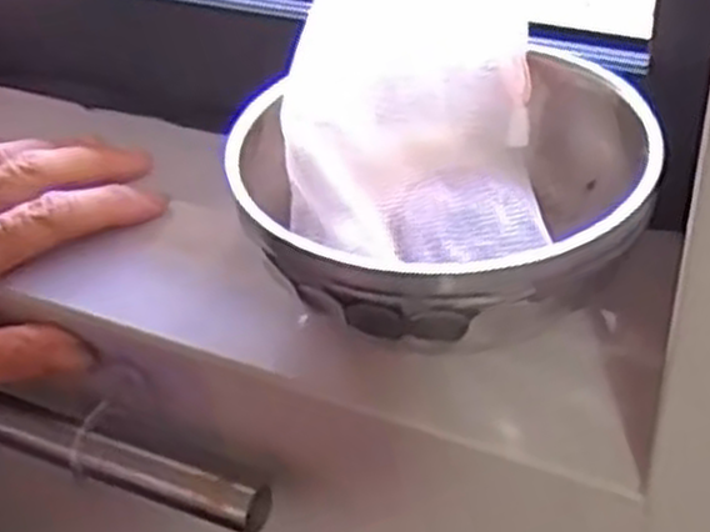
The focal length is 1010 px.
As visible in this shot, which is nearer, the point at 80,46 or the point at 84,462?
the point at 84,462

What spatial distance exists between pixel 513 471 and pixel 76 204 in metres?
0.193

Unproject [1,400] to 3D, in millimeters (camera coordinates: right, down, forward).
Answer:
(-133, 51, 383)

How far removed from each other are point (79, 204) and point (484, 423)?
17.8 centimetres

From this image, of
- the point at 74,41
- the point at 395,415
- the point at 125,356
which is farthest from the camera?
the point at 74,41

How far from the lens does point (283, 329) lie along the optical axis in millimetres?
406

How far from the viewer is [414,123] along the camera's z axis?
36.3 centimetres

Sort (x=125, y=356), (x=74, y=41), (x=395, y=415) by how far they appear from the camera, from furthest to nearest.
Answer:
(x=74, y=41), (x=125, y=356), (x=395, y=415)

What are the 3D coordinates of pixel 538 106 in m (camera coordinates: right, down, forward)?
(0.069, -0.060, 0.378)

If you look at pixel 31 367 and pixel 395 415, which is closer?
pixel 395 415

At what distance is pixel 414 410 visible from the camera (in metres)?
0.315

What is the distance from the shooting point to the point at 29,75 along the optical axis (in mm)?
489

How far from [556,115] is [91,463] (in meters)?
0.214

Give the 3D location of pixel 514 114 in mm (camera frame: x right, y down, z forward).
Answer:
(57, -54, 358)

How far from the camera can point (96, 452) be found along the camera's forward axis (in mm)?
356

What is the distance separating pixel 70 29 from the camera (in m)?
0.467

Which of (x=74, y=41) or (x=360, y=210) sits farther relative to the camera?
(x=74, y=41)

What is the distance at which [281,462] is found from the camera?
355 mm

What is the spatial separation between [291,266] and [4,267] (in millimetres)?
137

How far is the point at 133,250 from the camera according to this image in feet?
1.319

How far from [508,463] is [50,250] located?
20.0 centimetres

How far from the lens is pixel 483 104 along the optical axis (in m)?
0.357

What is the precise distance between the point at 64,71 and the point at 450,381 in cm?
27.0
